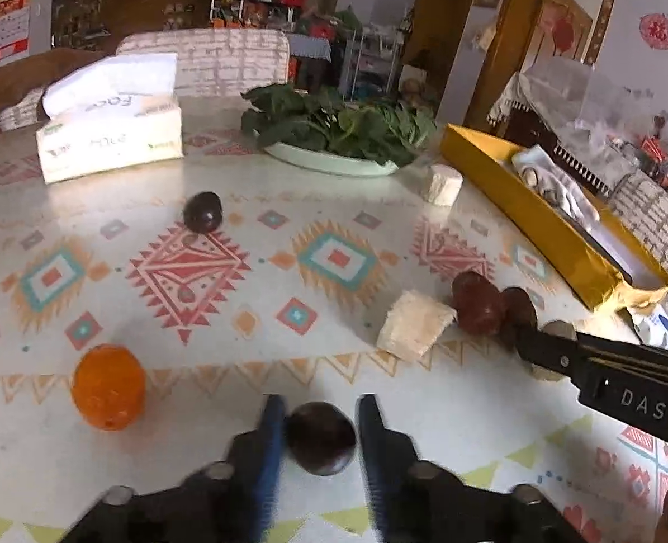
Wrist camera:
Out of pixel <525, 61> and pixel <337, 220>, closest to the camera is pixel <337, 220>.
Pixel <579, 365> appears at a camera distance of 11.7 cm.
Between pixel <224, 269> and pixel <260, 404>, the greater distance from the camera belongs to pixel <224, 269>.
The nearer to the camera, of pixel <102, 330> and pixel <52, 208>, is pixel <102, 330>.
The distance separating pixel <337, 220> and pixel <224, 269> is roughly 9.4 cm.
